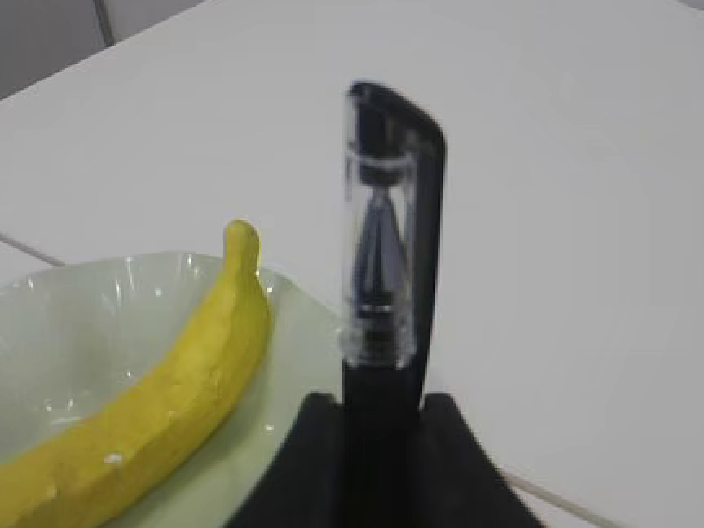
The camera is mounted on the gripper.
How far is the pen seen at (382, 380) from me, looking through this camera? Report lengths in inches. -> around 4.2in
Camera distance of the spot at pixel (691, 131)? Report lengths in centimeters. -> around 57.0cm
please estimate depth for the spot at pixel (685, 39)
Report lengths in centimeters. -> around 69.2cm
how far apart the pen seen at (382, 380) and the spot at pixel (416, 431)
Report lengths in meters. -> around 0.008m
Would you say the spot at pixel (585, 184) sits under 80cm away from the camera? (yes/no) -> yes
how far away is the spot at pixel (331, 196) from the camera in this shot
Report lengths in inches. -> around 21.1in
